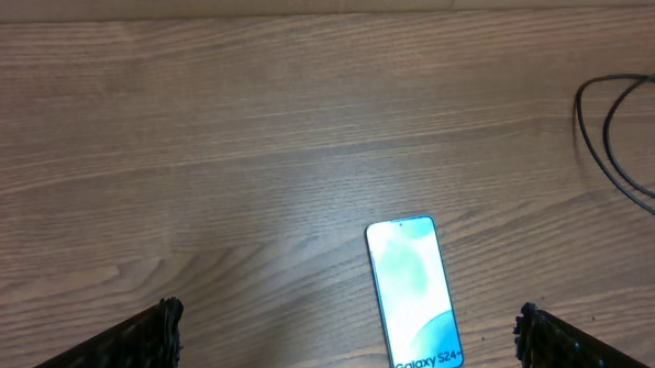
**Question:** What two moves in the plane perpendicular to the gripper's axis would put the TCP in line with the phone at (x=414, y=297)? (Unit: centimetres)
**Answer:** 6.4 centimetres to the right, 17.8 centimetres down

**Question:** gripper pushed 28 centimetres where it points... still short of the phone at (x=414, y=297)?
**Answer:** Nope

